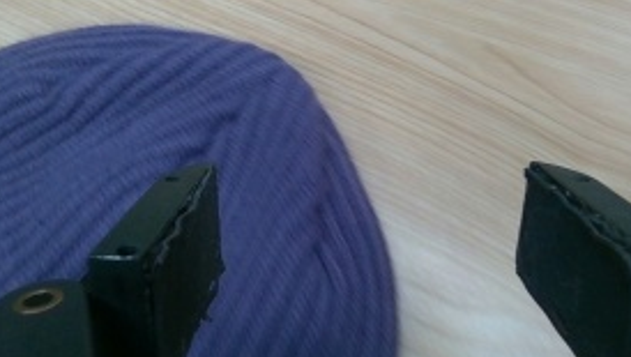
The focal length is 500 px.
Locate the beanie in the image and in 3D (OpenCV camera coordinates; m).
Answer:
[72,153], at (-0.085, -0.009, 0.178)

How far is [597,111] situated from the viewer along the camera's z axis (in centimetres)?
18.1

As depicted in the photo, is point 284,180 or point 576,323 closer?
point 576,323

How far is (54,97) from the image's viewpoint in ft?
0.603

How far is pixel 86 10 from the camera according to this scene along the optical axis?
0.206 m

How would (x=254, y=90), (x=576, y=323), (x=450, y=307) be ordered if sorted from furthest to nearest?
(x=254, y=90)
(x=450, y=307)
(x=576, y=323)

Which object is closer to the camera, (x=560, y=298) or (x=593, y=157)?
(x=560, y=298)

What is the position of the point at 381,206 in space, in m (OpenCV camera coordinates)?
(0.023, 0.009, 0.173)

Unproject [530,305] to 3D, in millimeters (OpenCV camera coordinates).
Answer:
(69, 41, 159)

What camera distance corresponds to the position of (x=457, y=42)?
7.63 inches

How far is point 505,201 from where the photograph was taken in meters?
0.171

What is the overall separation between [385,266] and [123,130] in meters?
0.104

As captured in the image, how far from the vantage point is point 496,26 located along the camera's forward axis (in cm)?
19.6

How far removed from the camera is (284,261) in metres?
0.161

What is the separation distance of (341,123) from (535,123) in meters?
0.071

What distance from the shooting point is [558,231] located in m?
0.087

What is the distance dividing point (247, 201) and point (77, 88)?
0.078m

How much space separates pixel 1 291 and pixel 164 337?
119 millimetres
